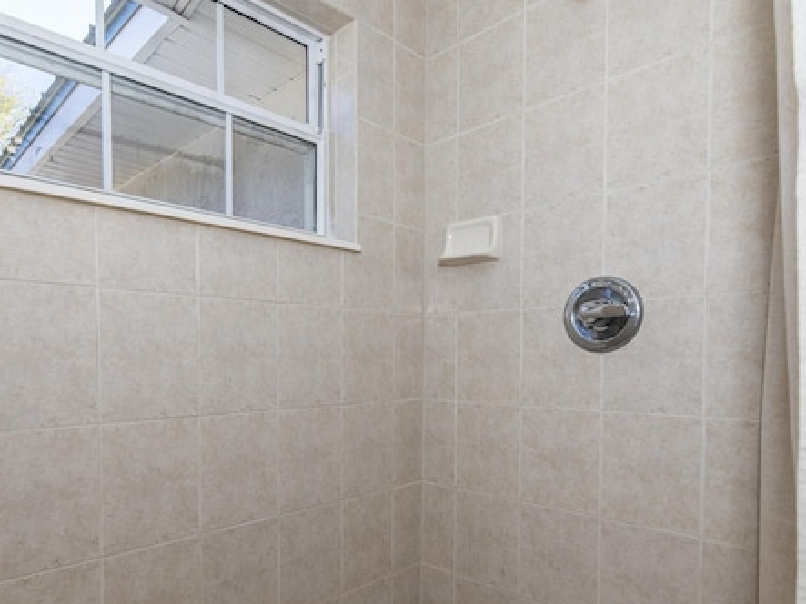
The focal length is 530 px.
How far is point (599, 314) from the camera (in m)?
1.240
